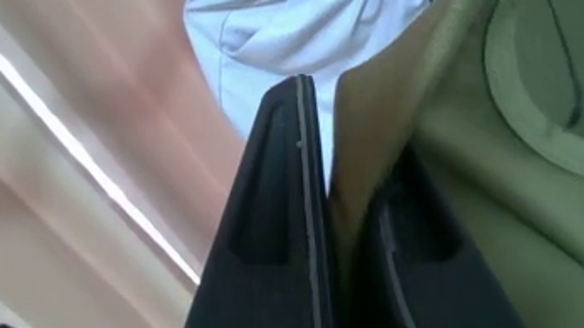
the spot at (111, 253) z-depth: 33.4 in
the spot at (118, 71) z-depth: 28.5 in
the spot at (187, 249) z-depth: 34.8 in
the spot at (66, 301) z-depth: 33.9 in
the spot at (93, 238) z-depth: 32.5 in
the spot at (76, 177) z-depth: 29.8 in
